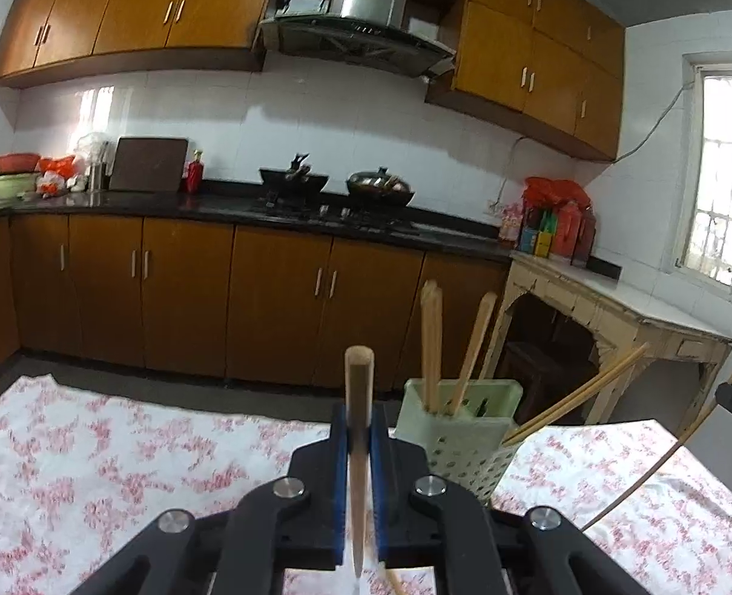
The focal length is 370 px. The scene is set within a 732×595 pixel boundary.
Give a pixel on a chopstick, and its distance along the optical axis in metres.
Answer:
(358, 388), 0.104 metres

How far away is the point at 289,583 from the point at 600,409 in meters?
1.03

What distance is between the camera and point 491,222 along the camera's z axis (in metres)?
2.12

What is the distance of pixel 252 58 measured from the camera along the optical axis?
141.7 centimetres

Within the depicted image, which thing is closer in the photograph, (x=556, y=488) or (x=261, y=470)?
(x=261, y=470)

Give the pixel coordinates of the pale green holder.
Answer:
(459, 431)

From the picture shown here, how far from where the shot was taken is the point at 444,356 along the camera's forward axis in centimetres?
168.3

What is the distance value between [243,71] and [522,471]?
202.7 cm

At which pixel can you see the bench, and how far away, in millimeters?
[87,474], 275 millimeters

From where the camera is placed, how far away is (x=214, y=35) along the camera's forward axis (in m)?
1.22

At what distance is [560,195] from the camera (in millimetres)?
1889

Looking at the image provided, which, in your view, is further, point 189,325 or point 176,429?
point 189,325

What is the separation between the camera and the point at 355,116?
1.80 metres

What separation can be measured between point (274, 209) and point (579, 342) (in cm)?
154.8

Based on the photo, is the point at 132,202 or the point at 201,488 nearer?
the point at 201,488

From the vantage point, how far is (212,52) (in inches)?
51.34

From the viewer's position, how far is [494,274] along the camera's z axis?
1589 millimetres

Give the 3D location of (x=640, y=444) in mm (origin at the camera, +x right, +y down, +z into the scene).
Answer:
(538, 273, 536)

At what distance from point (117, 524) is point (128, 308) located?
134.1 centimetres

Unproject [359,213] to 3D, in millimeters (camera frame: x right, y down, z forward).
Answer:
(-29, -383, 1671)
